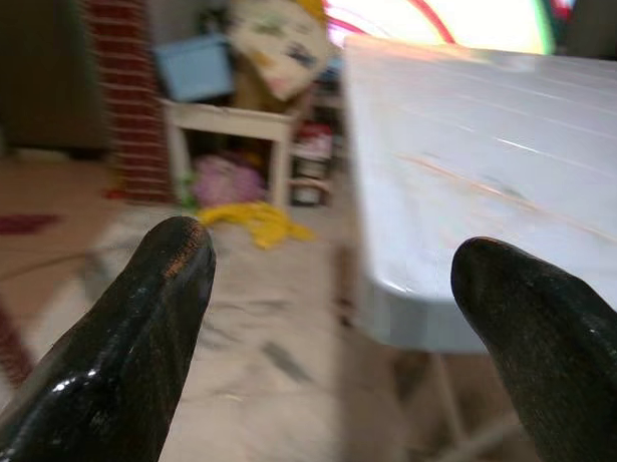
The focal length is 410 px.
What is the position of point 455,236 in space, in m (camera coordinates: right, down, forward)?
(0.095, 0.003, 0.262)

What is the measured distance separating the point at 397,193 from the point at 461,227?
0.054 m

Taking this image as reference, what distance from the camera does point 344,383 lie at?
95.5 centimetres

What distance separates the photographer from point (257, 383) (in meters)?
0.950

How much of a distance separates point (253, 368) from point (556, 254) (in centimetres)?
84.4

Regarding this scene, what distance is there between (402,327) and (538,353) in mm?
158

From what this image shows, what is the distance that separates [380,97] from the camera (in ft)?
1.622

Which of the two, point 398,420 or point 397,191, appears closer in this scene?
point 397,191

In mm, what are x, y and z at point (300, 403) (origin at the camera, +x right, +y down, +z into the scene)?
(-18, 388, 916)

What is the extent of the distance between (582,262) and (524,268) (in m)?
0.208

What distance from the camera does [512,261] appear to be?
83 mm

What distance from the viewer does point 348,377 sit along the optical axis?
96.7 centimetres

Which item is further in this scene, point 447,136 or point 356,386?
point 356,386

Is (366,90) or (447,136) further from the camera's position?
(366,90)

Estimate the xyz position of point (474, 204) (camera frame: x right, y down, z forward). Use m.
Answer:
(0.119, -0.019, 0.293)

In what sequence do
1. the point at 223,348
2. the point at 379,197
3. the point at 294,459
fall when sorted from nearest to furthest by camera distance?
the point at 379,197
the point at 294,459
the point at 223,348

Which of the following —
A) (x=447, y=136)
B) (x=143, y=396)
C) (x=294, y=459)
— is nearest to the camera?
(x=143, y=396)

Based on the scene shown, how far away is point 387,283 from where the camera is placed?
0.737 feet

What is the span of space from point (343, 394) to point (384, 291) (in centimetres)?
79.1

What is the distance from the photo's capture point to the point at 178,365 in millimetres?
77

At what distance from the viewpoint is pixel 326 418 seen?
0.892 metres

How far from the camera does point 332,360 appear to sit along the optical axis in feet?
3.291

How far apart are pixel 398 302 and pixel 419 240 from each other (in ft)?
0.178
